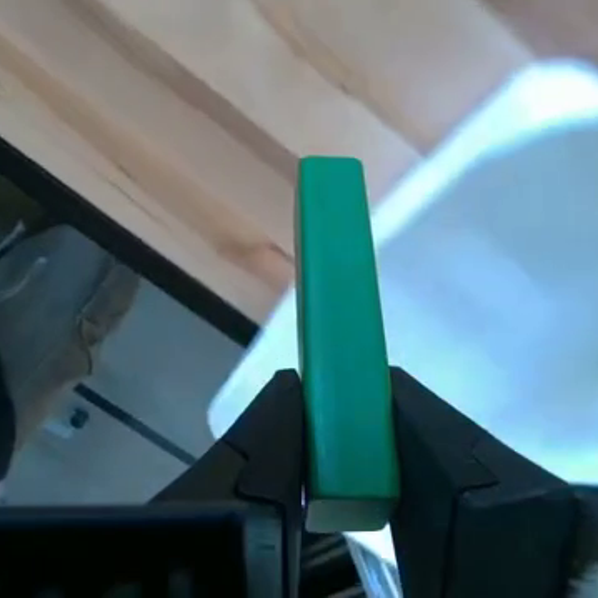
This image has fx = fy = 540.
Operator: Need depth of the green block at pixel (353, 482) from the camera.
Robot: Seen from the camera, the green block at pixel (353, 482) lies at a depth of 79 mm.
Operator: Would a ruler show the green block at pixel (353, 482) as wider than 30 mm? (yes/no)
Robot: no
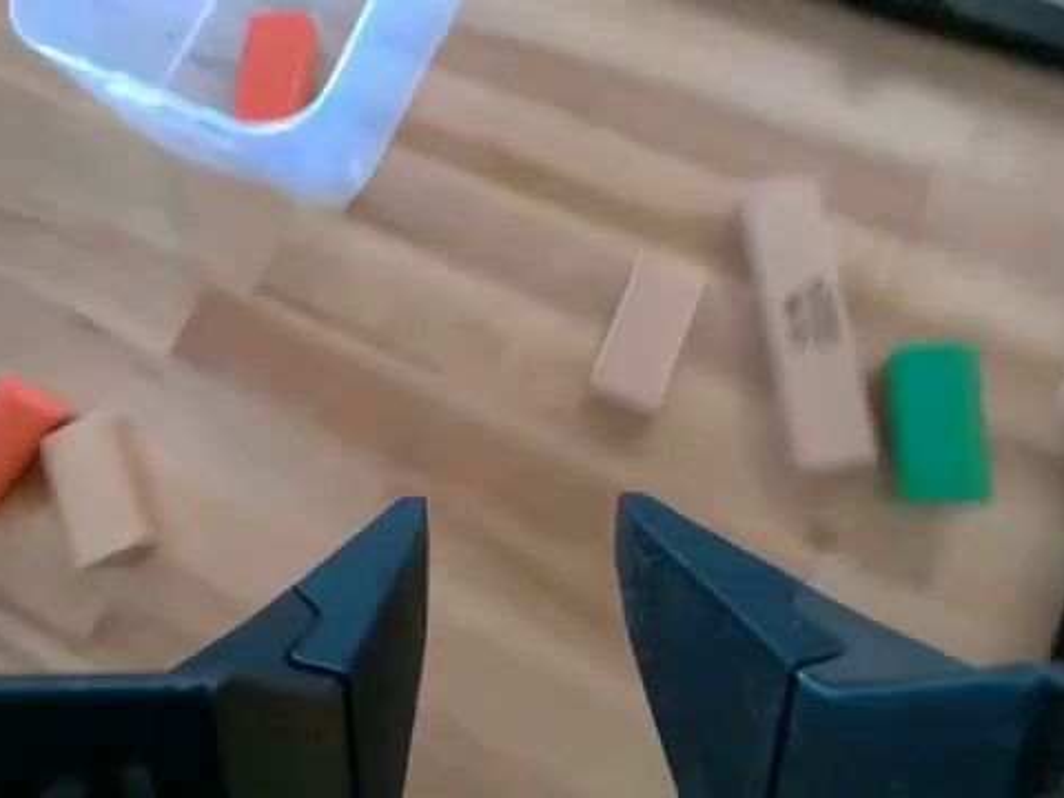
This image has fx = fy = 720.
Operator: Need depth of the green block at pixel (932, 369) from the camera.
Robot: Seen from the camera, the green block at pixel (932, 369) lies at a depth of 277 mm.
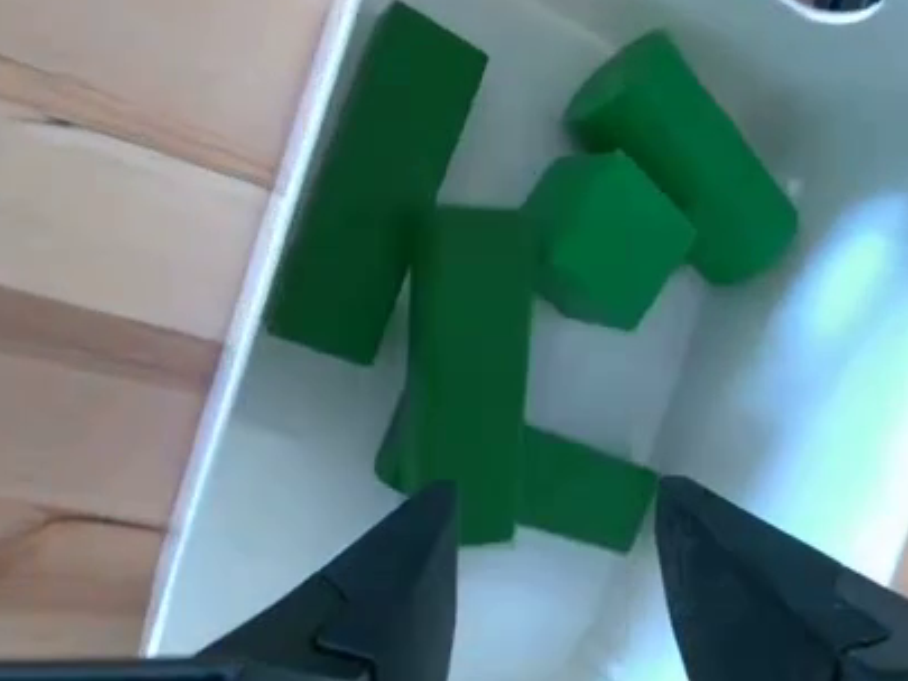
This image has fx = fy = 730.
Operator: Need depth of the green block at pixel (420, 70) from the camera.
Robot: Seen from the camera, the green block at pixel (420, 70) lies at a depth of 155 mm.
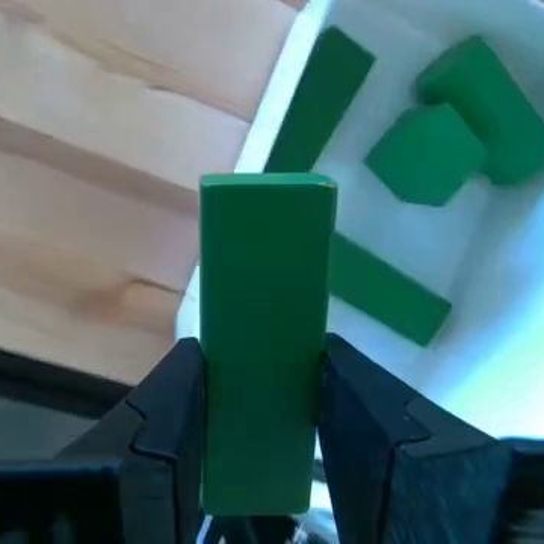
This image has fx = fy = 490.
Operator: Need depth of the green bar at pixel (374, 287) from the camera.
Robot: Seen from the camera, the green bar at pixel (374, 287) lies at a depth of 233 mm.
